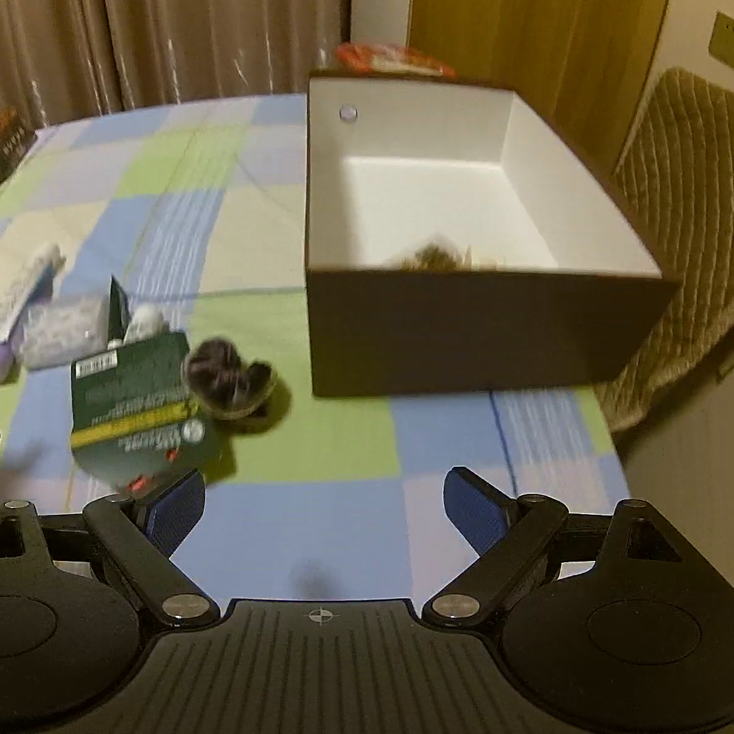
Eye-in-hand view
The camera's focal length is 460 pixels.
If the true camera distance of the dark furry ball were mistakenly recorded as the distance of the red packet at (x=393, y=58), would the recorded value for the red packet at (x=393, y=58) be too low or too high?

Too low.

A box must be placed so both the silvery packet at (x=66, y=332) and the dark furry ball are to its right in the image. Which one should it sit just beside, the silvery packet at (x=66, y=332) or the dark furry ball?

The silvery packet.

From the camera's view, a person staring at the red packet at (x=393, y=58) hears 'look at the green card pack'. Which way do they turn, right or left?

Left.

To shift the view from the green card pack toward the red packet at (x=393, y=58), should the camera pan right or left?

Right.

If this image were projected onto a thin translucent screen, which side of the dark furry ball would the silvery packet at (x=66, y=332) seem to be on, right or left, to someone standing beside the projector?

Left.

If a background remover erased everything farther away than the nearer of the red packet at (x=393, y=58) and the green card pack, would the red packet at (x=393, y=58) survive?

No.

